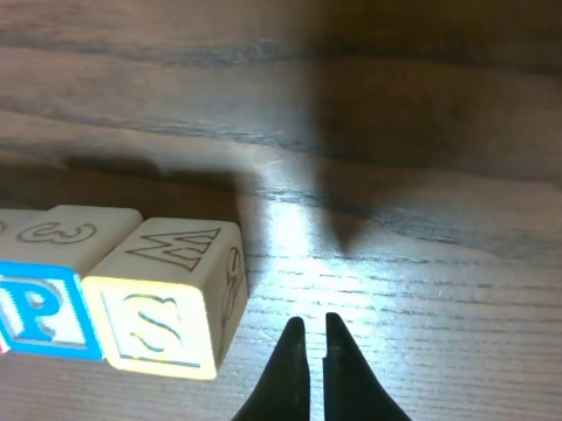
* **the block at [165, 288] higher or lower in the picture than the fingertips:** higher
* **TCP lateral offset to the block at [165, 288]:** 1.2 in to the left
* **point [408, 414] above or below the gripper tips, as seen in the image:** below
